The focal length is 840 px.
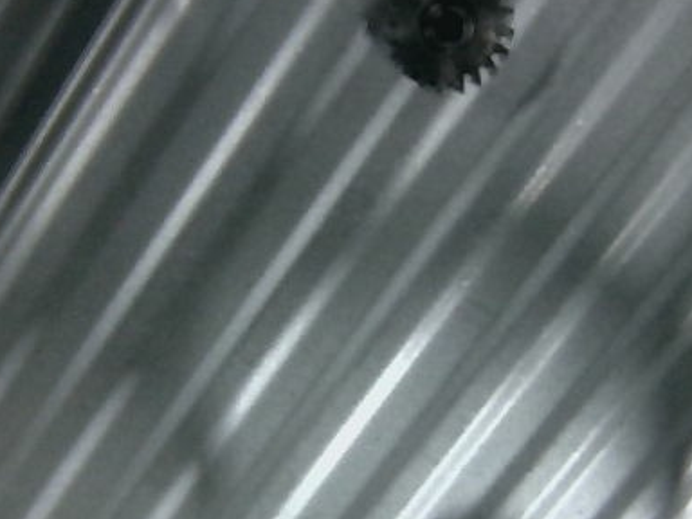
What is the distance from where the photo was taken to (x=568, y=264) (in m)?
0.154

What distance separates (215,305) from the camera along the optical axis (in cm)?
16.3

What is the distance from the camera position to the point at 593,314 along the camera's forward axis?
15.5 cm

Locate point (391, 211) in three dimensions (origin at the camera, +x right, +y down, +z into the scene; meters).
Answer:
(0.009, -0.009, 0.156)

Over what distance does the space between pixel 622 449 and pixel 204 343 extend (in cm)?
8.4

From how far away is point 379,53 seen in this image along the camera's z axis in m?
0.152

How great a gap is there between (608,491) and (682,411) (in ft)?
0.070

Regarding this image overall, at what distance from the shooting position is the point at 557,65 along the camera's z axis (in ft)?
0.487

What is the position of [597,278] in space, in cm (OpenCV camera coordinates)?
(4.7, 0.3, 15.4)

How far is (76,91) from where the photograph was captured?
15.9 centimetres

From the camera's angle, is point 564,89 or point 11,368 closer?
point 564,89

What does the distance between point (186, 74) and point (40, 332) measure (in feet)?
0.188

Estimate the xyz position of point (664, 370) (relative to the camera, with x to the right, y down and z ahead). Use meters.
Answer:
(0.061, 0.021, 0.155)

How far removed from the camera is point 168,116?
158 mm

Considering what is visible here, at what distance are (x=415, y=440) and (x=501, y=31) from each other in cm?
7.8

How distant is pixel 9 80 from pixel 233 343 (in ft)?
0.204

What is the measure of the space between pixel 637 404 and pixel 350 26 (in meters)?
0.089

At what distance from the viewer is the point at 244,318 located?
16.3 cm

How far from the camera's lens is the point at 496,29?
0.447 feet
